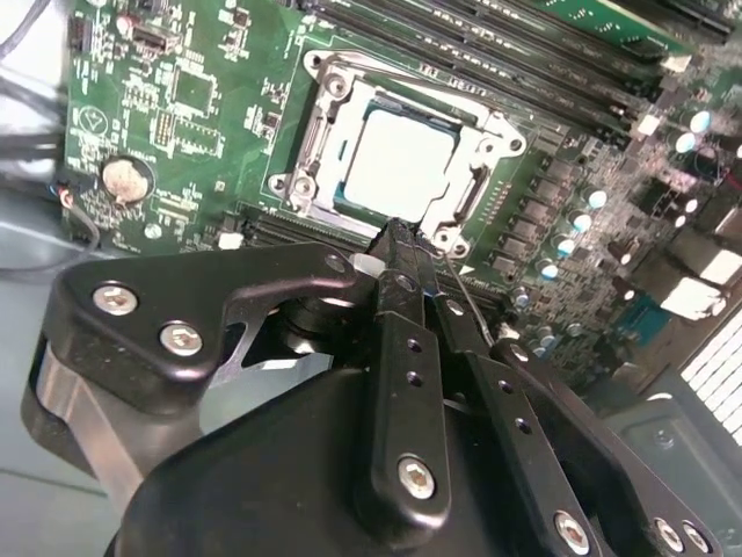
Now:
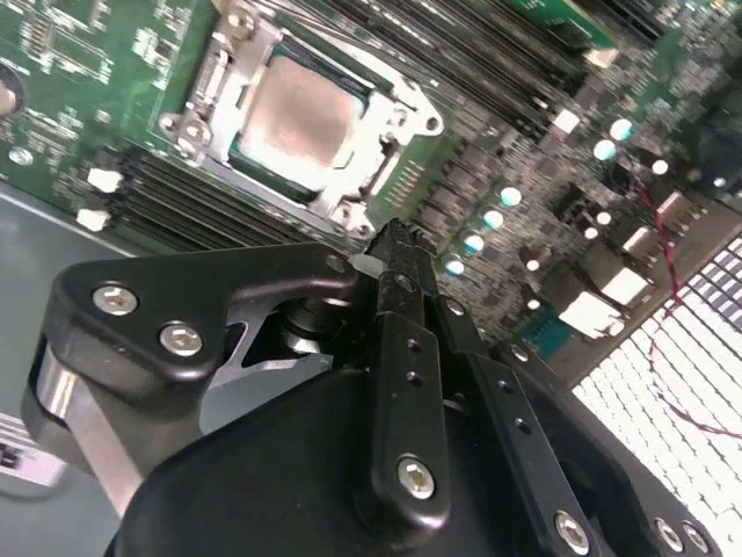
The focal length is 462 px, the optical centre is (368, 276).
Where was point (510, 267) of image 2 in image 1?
[601, 263]
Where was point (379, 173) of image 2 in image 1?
[471, 197]
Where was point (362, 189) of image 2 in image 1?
[457, 214]
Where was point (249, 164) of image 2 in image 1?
[353, 207]
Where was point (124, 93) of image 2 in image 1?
[237, 163]
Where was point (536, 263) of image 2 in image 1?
[628, 257]
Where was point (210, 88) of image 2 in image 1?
[314, 147]
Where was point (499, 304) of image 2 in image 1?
[593, 299]
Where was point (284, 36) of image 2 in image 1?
[377, 92]
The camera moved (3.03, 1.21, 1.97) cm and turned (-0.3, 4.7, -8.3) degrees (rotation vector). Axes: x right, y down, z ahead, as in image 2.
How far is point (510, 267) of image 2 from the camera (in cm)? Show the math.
Same point in image 1: (601, 263)
Lens distortion: small
Corrected for the turn = (601, 263) rotated by (0.3, -4.7, 8.3) degrees = (555, 291)
Parallax in x = 555 − 510 = 45 px
Pixels from centre = 555 − 368 = 187 px
Depth = (focal length × move right − pixels from centre × move ahead) ÷ parallax = (462 × 3.03 − 187 × 1.97) ÷ 45 = (1399.86 − 368.39) ÷ 45 = 1031.47 ÷ 45 = 22.9 cm
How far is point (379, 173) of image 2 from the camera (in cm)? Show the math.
Same point in image 1: (471, 197)
Lens distortion: small
Corrected for the turn = (471, 197) rotated by (0.3, -4.7, 8.3) degrees = (442, 209)
Parallax in x = 442 − 379 = 63 px
Pixels from centre = 442 − 368 = 74 px
Depth = (focal length × move right − pixels from centre × move ahead) ÷ parallax = (462 × 3.03 − 74 × 1.97) ÷ 63 = (1399.86 − 145.78) ÷ 63 = 1254.08 ÷ 63 = 19.9 cm
